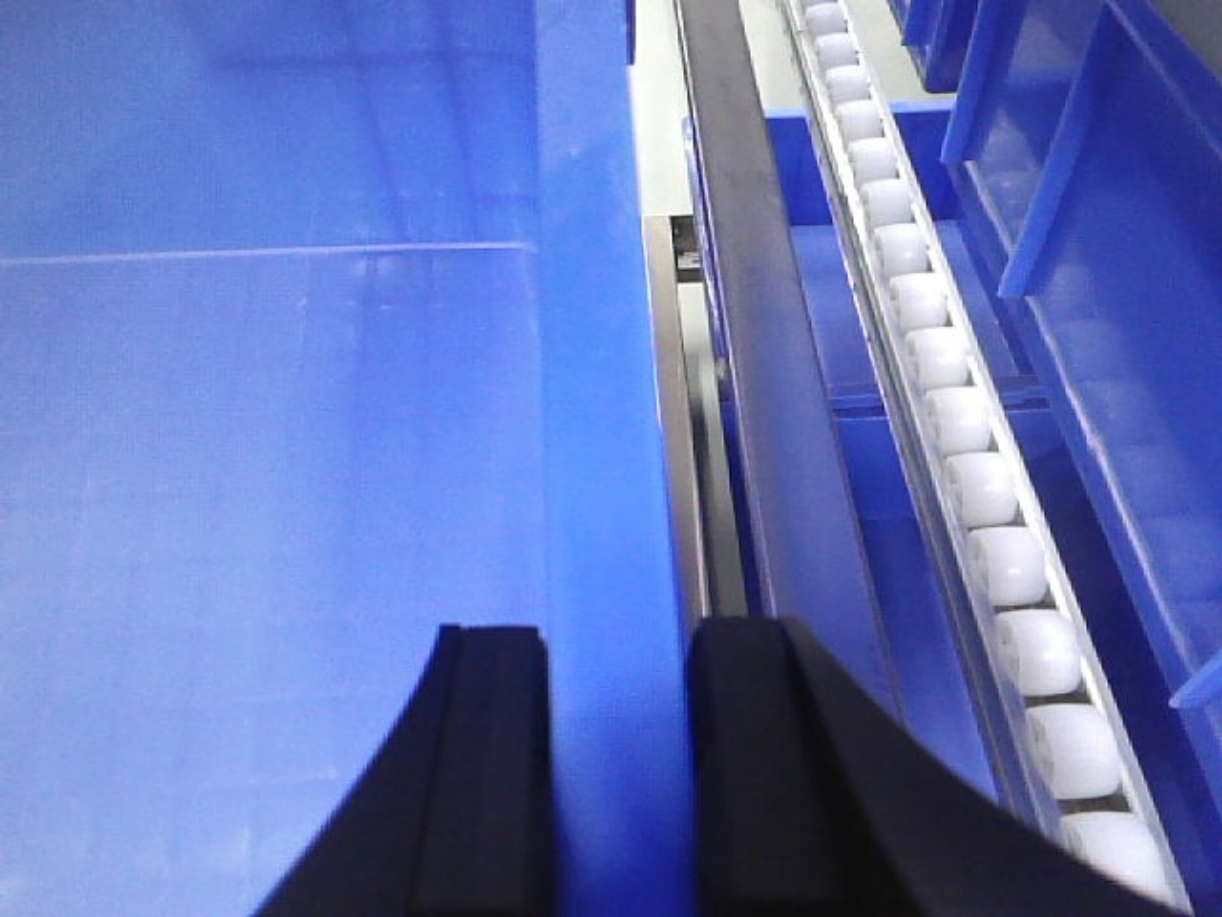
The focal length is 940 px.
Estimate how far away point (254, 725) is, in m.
0.257
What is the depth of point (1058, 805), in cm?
31.7
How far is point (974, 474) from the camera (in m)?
0.405
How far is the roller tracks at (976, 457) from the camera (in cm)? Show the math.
Actual span ≈ 4.6 cm
Endpoints: (910, 482), (1014, 443)
Span in the image = √((1014 - 910)² + (482 - 443)²) = 111 px
Distance from the camera = focal length × actual span / span in the image = 940 × 4.6 / 111 = 39.0 cm
